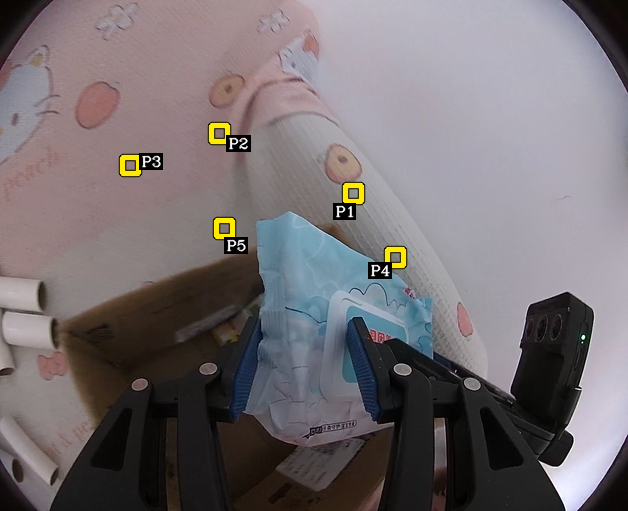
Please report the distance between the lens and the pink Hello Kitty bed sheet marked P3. Roughly 27.0 centimetres.
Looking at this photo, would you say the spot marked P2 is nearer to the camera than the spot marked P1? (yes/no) No.
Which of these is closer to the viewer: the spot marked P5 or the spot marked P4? The spot marked P4.
